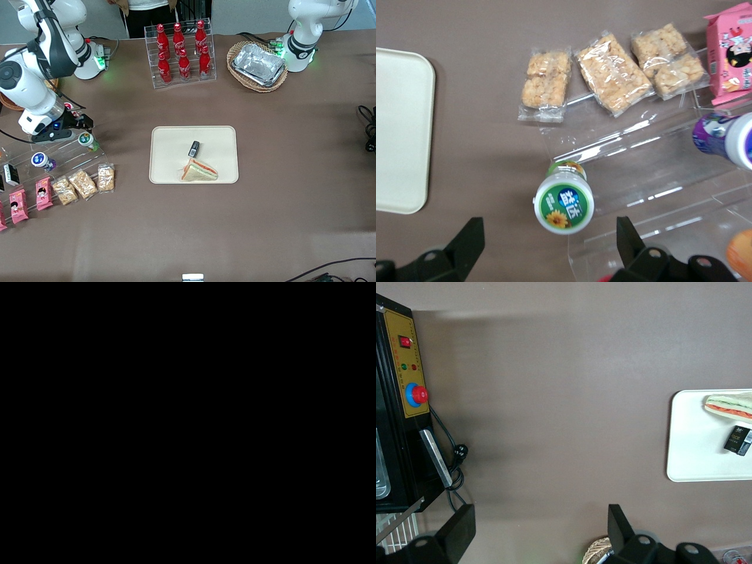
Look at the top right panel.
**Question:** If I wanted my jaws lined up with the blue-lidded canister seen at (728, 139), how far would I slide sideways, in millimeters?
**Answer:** Compared with the fingertips, the blue-lidded canister seen at (728, 139) sits off to the side by 159 millimeters right.

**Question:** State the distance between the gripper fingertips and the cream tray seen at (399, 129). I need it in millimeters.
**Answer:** The separation between the fingertips and the cream tray seen at (399, 129) measures 355 millimeters.

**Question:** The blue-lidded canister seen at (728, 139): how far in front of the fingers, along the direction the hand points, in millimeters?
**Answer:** The gripper's remaining advance to be level with the blue-lidded canister seen at (728, 139) is 59 millimeters.

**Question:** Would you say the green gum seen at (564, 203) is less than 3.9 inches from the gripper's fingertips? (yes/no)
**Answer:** yes

